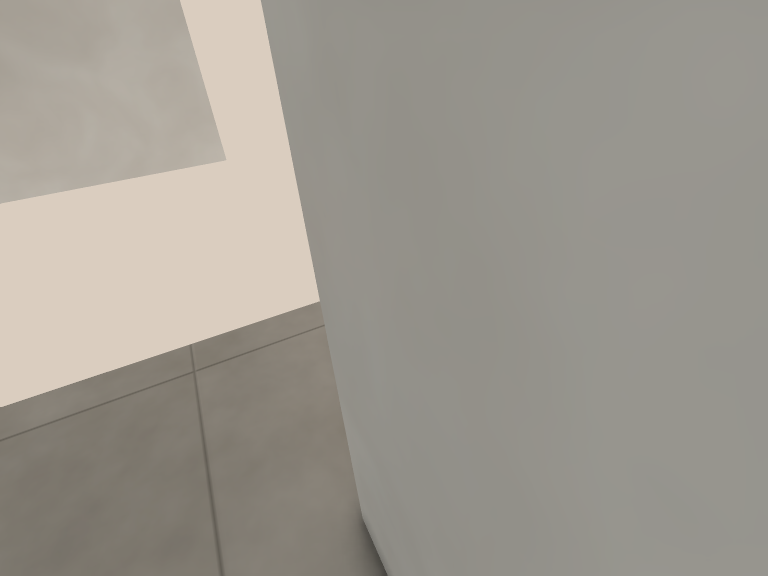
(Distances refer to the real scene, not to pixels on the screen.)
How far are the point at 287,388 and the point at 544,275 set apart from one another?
77.7cm

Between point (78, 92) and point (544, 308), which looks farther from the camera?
point (78, 92)

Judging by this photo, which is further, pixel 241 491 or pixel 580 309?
pixel 241 491

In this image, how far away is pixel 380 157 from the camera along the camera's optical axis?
5.85 inches

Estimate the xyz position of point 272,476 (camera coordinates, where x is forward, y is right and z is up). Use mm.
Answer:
(649, -183, -310)

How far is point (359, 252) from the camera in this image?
0.207 m

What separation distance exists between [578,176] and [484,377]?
0.244 feet

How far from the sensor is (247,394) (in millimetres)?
795

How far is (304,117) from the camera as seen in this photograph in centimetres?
22.2

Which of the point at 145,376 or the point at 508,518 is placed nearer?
the point at 508,518

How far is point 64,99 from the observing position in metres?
1.739

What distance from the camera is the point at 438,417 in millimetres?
177

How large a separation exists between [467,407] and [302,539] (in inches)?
21.56

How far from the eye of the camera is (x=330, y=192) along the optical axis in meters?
0.221

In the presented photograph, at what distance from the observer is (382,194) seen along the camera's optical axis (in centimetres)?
15.7

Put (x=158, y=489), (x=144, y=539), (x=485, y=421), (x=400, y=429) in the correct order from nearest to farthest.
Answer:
(x=485, y=421)
(x=400, y=429)
(x=144, y=539)
(x=158, y=489)

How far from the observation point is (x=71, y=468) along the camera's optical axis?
2.247 ft

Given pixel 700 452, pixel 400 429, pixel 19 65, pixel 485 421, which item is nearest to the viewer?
pixel 700 452

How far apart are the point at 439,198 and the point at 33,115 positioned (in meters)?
2.336

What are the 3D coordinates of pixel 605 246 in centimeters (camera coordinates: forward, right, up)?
(7.3, 4.1, 0.8)

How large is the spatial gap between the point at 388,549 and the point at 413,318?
39.5cm

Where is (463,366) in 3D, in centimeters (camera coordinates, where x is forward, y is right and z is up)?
(14.0, 2.8, -2.8)

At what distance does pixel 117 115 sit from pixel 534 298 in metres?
2.318
